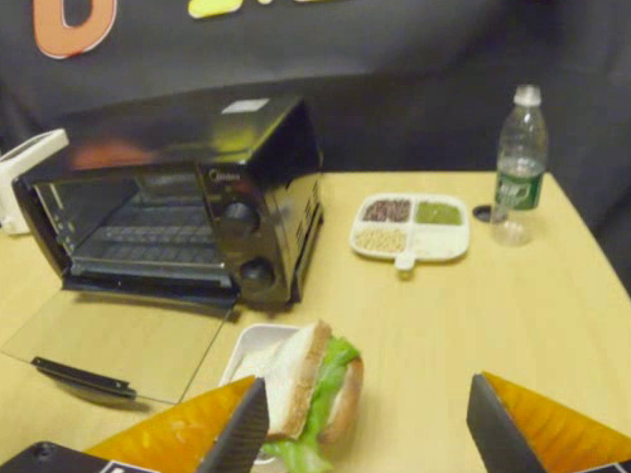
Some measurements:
Q: What distance is point column 408, row 102 from the camera at?
A: 674mm
B: 1314mm
A: A
Q: How far is point column 485, row 420 from me, looking through this camera?
A: 227mm
B: 118mm
C: 61mm
D: 439mm
A: B
Q: From the camera's point of view, which is nearer: point column 187, row 117 or point column 155, row 375?
A: point column 187, row 117
B: point column 155, row 375
A: B
Q: How far is point column 362, row 348 from where the picture was taken?
A: 595mm
B: 388mm
A: B
Q: What's the distance from my viewpoint to point column 152, row 406?
A: 357mm
B: 188mm
A: A
Q: What is the distance between the camera and point column 531, row 194?
A: 225mm
B: 453mm
C: 912mm
A: B
Q: Find the distance between point column 155, row 375 and point column 152, row 406.
A: 8mm
B: 14mm
C: 25mm
D: 44mm
A: D
